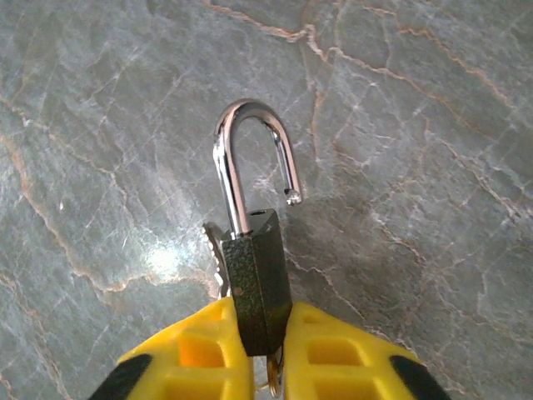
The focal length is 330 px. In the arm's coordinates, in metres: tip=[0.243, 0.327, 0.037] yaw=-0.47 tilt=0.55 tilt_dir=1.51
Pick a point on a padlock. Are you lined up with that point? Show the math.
Padlock: pixel (252, 243)
Spot straight below the gripper: (283, 302)
Gap right in the picture: about 0.001 m
Gap up in the picture: about 0.024 m
Picture right, in the arm's axes = (cos(yaw), sin(yaw)) = (cos(-0.47), sin(-0.47)) = (0.892, -0.453)
Picture up, in the arm's axes = (-sin(yaw), cos(yaw)) = (0.453, 0.892)
Move = gap right * picture right + gap up * picture up = 0.001 * (0.892, -0.453) + 0.024 * (0.453, 0.892) = (0.012, 0.021) m
Target = tip + move = (0.243, 0.327) + (0.012, 0.021) = (0.255, 0.348) m
Distance to move = sqrt(0.012^2 + 0.021^2) = 0.024 m
Lined up (within 0.02 m)? 0.024 >= 0.02, so no
